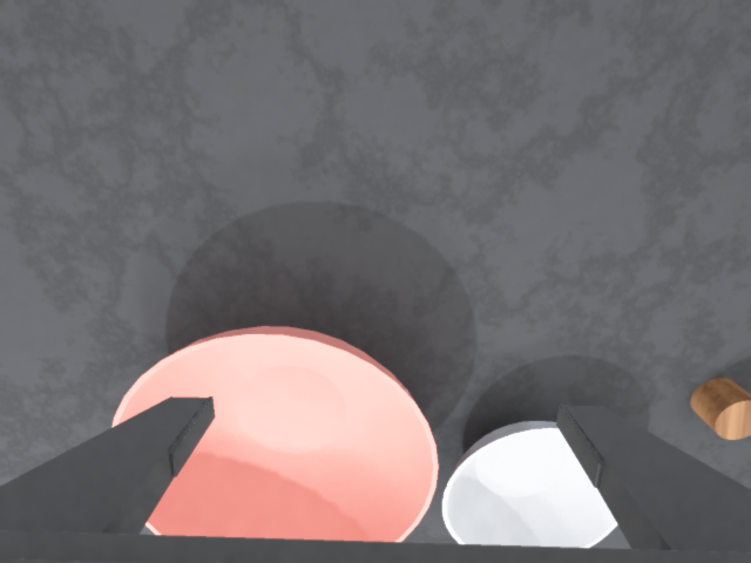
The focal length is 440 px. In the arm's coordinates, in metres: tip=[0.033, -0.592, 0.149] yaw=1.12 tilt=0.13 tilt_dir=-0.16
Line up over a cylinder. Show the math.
Cylinder: pixel (724, 407)
Spot straight below the gripper: (376, 209)
Error right in the image ≈ 0.226 m
Error up in the image ≈ -0.126 m
Image right, in the arm's axes = (cos(yaw), sin(yaw)) = (cos(1.12), sin(1.12)) = (0.436, 0.900)
Image up, in the arm's axes = (-sin(yaw), cos(yaw)) = (-0.900, 0.436)
Move = error right * image right + error up * image up = 0.226 * (0.436, 0.900) + (-0.126) * (-0.900, 0.436) = (0.212, 0.148) m
New position = tip + move = (0.033, -0.592) + (0.212, 0.148) = (0.245, -0.444) m
Length of the move = sqrt(0.212^2 + 0.148^2) = 0.259 m
Lined up to begin with (within 0.02 m)? 0.259 >= 0.02, so no
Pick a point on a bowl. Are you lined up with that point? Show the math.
Bowl: pixel (292, 440)
Spot straight below the gripper: (376, 209)
Error right in the image ≈ -0.060 m
Error up in the image ≈ -0.170 m
Image right, in the arm's axes = (cos(yaw), sin(yaw)) = (cos(1.12), sin(1.12)) = (0.436, 0.900)
Image up, in the arm's axes = (-sin(yaw), cos(yaw)) = (-0.900, 0.436)
Move = error right * image right + error up * image up = -0.060 * (0.436, 0.900) + (-0.170) * (-0.900, 0.436) = (0.127, -0.128) m
New position = tip + move = (0.033, -0.592) + (0.127, -0.128) = (0.160, -0.720) m
Length of the move = sqrt(0.127^2 + (-0.128)^2) = 0.180 m
Lined up (within 0.02 m)? 0.180 >= 0.02, so no
